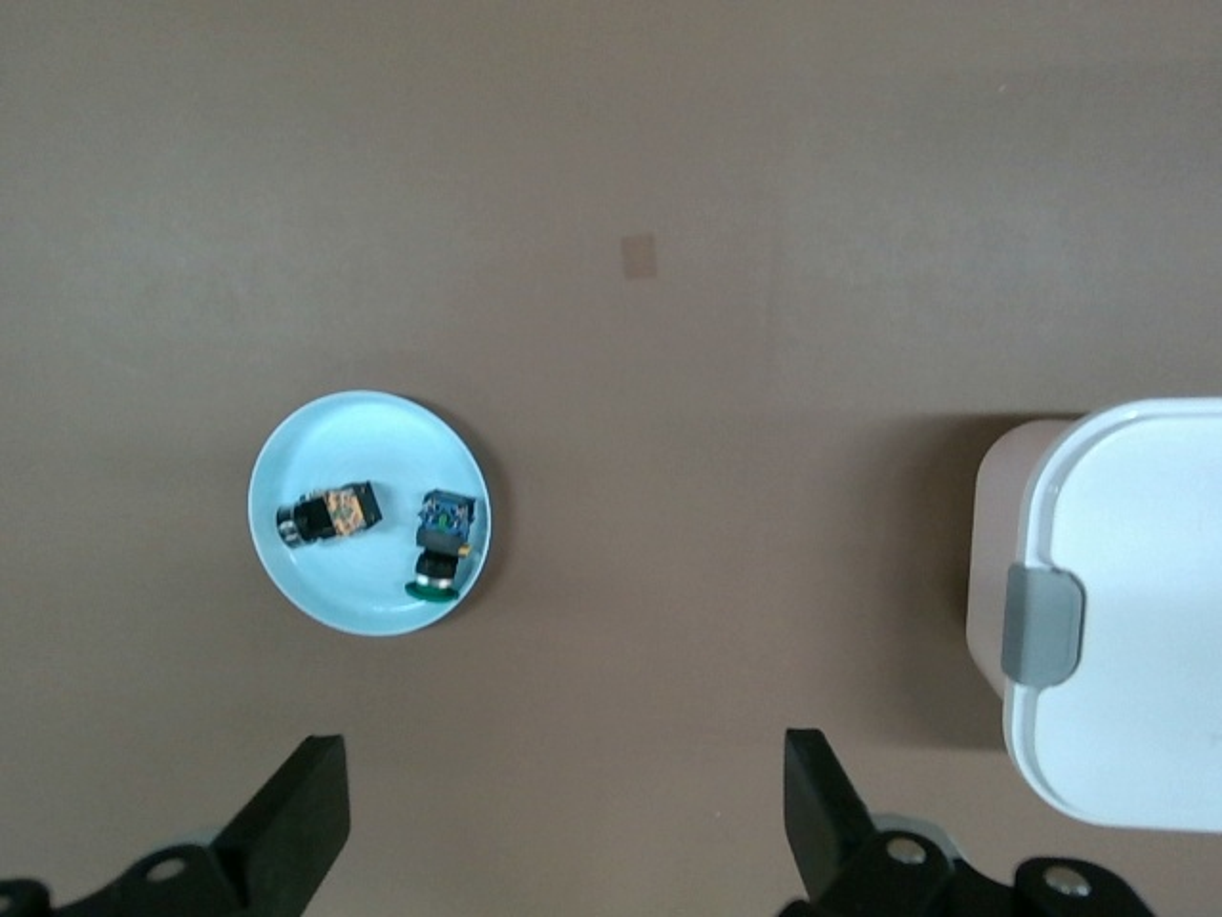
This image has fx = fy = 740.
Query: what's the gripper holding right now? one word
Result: Nothing
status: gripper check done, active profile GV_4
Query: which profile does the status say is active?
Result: The active profile is GV_4.
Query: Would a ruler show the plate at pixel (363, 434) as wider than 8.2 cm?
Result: Yes.
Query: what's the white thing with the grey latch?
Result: It looks like a lidded container or bin, partly cut off by the edge of the photo.
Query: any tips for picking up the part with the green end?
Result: Grip it gently across its dark body and lift straight up so you don't catch the rim of the dish.
